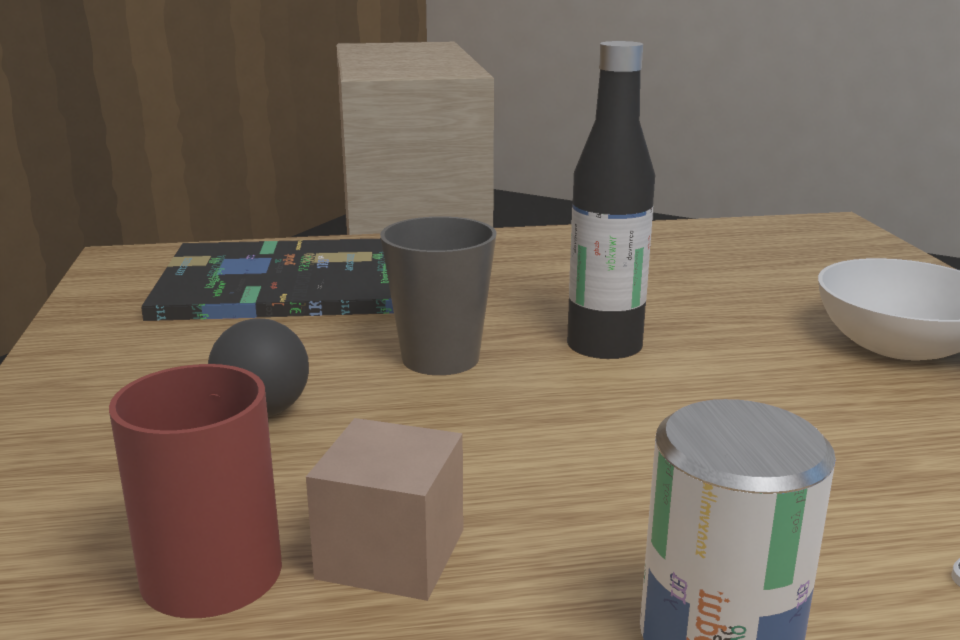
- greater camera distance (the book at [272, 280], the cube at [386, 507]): the book
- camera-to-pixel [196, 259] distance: 90.3 cm
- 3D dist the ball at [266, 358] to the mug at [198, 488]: 18.4 cm
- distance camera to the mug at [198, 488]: 43.3 cm
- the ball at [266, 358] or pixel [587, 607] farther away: the ball at [266, 358]
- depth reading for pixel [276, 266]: 88.5 cm
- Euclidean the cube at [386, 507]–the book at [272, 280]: 43.7 cm
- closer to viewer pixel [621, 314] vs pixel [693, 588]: pixel [693, 588]
